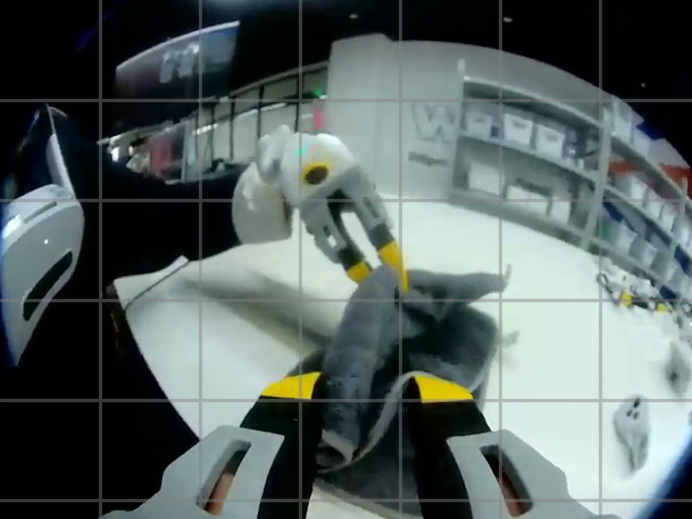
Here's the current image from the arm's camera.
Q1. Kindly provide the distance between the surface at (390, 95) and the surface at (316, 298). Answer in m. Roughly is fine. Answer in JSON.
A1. {"result_m": 2.9}

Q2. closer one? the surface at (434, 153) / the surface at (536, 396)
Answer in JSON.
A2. {"result": "surface at (536, 396)"}

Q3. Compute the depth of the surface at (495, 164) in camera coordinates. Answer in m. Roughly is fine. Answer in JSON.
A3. {"result_m": 2.1}

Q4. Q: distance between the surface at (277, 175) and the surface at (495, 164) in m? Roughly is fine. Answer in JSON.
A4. {"result_m": 2.7}

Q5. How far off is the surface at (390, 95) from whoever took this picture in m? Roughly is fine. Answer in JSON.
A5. {"result_m": 2.3}

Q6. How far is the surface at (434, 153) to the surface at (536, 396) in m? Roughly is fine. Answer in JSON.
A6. {"result_m": 2.8}

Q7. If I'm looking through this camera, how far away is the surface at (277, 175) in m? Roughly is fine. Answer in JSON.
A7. {"result_m": 0.2}

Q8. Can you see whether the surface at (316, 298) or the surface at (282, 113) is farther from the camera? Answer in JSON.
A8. {"result": "surface at (282, 113)"}

